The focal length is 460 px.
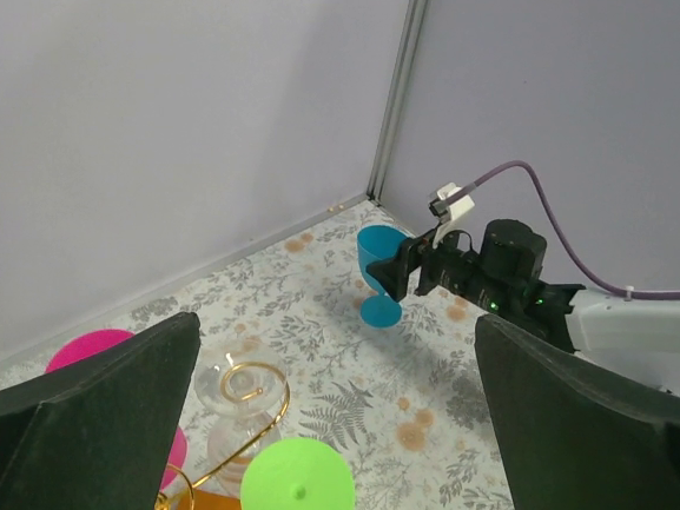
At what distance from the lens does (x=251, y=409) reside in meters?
0.343

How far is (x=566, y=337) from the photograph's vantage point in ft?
1.688

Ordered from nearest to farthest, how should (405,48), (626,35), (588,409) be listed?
(588,409) → (626,35) → (405,48)

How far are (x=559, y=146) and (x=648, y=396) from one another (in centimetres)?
81.5

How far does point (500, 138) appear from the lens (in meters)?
0.874

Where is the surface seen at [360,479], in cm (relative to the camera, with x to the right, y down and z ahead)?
(2.9, 32.0, 64.3)

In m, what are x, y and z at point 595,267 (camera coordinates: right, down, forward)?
(0.472, 0.024, 0.833)

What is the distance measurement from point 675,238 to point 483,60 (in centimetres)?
44.4

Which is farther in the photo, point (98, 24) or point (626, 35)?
point (626, 35)

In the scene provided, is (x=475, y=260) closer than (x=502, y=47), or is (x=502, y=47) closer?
(x=475, y=260)

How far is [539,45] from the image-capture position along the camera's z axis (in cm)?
75.3

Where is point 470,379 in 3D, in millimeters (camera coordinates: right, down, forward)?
(228, 218, 791)

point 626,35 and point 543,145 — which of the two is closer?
point 626,35

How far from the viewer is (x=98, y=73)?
1.868 ft

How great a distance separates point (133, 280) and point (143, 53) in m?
0.390

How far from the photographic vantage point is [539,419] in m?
0.101

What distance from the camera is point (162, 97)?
2.118 ft

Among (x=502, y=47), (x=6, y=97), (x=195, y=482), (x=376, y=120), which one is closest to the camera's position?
(x=6, y=97)

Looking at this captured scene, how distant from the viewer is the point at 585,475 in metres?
0.082

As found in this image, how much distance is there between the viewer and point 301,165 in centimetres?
94.1

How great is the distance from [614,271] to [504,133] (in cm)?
32.1

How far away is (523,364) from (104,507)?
0.097 m

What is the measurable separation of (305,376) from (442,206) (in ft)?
1.201
